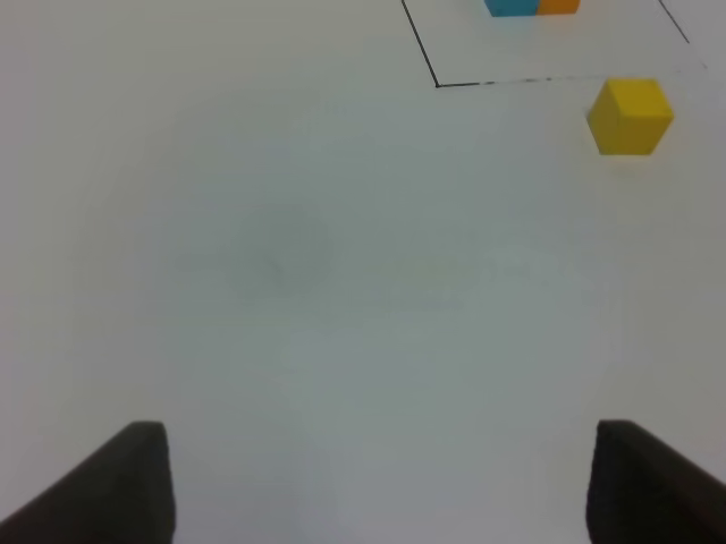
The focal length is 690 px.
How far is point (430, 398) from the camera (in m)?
0.372
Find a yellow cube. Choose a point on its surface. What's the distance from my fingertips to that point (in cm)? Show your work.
Where the fingertips would meet: pixel (387, 443), depth ≈ 12.4 cm
Yellow cube: pixel (630, 117), depth ≈ 48.0 cm
Forward = object depth − fingertip depth = 48.0 − 12.4 = 35.6 cm
Right of the fingertips ≈ 17.7 cm
Down from the fingertips ≈ -14.0 cm
Total distance = √(forward² + right² + down²) = √(35.6² + 17.7² + (-14.0)²) = 42.2 cm
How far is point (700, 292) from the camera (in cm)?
44.0
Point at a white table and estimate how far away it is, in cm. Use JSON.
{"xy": [285, 261], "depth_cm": 41.3}
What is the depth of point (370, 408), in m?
0.364
